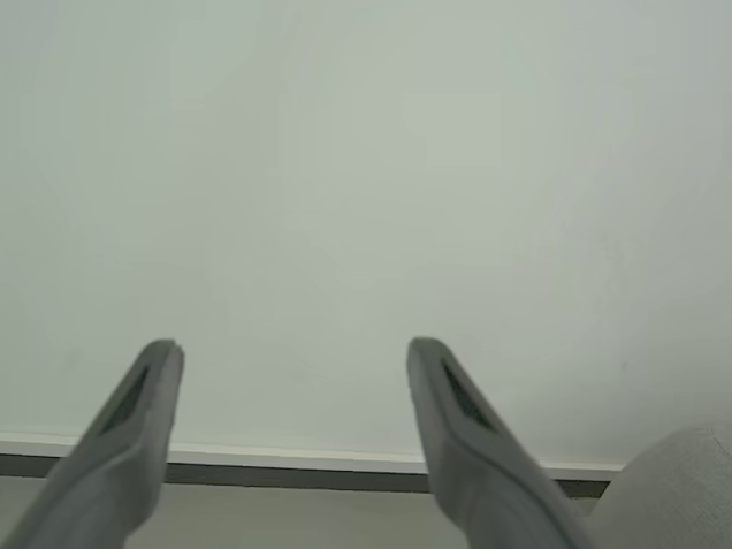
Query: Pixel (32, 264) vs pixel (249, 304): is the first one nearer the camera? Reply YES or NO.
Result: YES
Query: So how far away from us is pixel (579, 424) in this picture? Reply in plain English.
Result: The depth of pixel (579, 424) is 89 cm.
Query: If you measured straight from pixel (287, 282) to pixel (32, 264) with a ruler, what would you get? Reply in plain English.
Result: The 3D distance between pixel (287, 282) and pixel (32, 264) comes to 28 cm.
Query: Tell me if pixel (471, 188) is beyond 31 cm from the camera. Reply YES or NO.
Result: YES
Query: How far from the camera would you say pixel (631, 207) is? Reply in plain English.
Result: The distance between the camera and pixel (631, 207) comes out to 74 cm.
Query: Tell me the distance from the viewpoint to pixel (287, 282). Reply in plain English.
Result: From where the picture was taken, pixel (287, 282) is about 66 cm away.
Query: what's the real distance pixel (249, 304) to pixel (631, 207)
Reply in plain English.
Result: The actual distance between pixel (249, 304) and pixel (631, 207) is close to 48 cm.
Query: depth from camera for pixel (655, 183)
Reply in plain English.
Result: Measured from the camera, pixel (655, 183) is 73 cm away.
